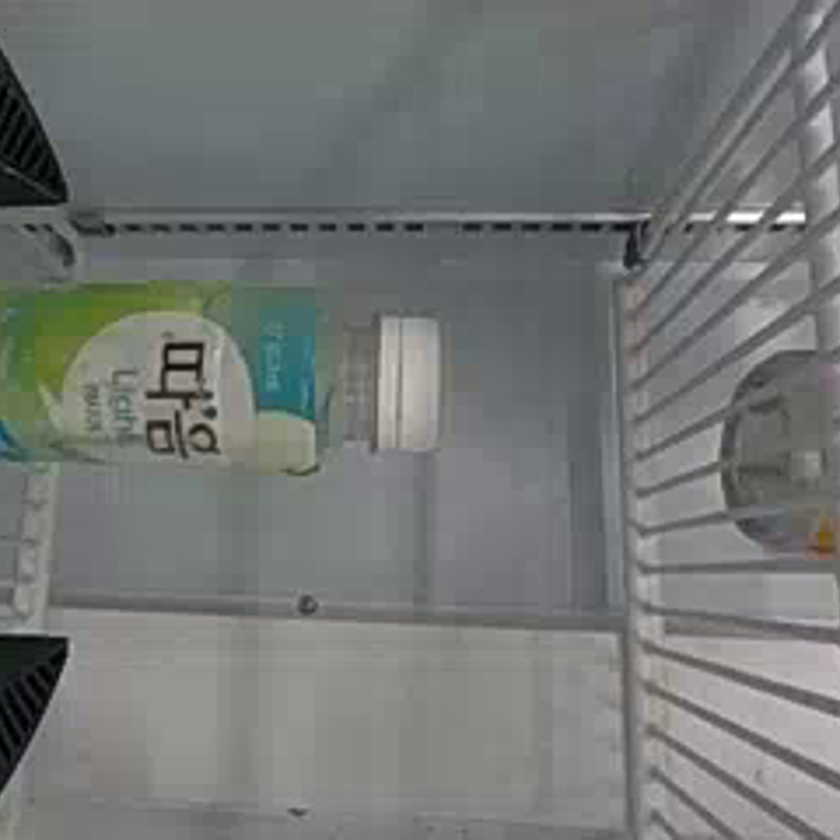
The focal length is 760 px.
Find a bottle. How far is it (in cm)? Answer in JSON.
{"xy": [201, 376], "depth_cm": 20.8}
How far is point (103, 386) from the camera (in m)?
0.208
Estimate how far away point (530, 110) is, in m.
0.281
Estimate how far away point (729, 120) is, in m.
0.261
